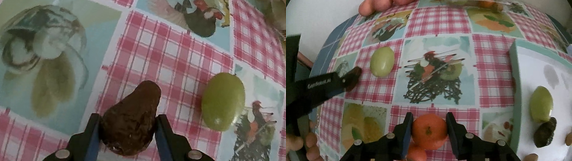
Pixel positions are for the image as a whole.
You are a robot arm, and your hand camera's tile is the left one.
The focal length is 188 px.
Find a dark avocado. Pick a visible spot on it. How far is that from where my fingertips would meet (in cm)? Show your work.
Where the fingertips would meet: at (125, 118), depth ≈ 13.1 cm
Dark avocado: at (130, 123), depth ≈ 10.0 cm
Ahead = object depth - fingertip depth = 10.0 - 13.1 = -3.1 cm
Right of the fingertips ≈ 0.3 cm
Down from the fingertips ≈ -0.5 cm
Straight-line distance = sqrt(ahead^2 + right^2 + down^2) = sqrt((-3.1)^2 + 0.3^2 + (-0.5)^2) = 3.2 cm
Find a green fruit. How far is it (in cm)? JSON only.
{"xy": [223, 101], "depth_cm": 13.3}
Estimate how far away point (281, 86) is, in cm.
20.3
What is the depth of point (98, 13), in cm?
16.4
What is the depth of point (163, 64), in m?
0.17
